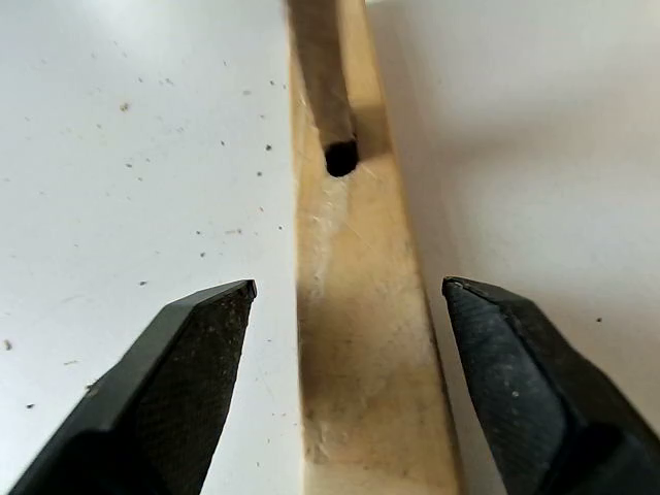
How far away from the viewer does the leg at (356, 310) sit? I'd estimate 8.9 centimeters.
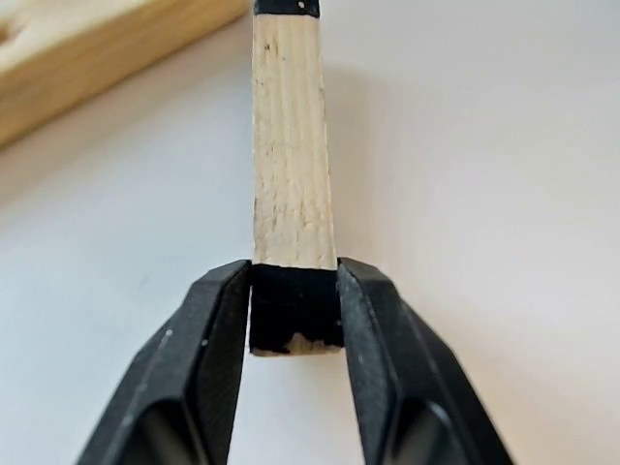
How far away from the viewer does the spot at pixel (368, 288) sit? I'd estimate 7.3 centimeters.
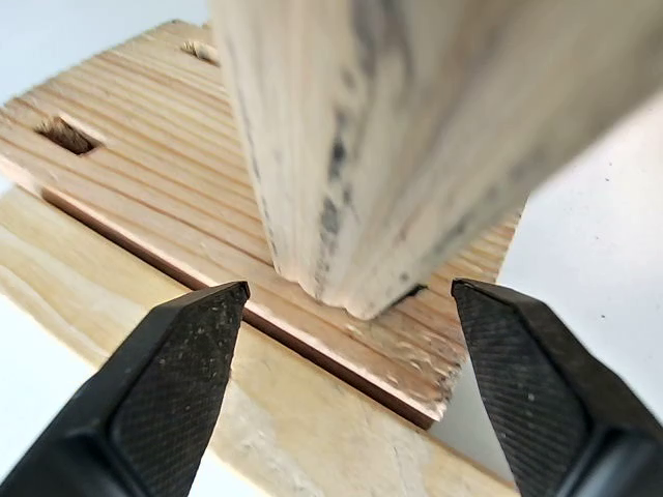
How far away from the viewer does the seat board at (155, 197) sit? I'd estimate 12.8 centimeters.
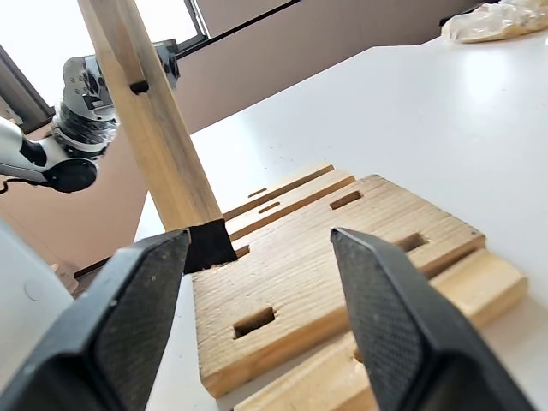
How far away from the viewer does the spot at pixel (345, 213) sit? I'd estimate 25.5 centimeters.
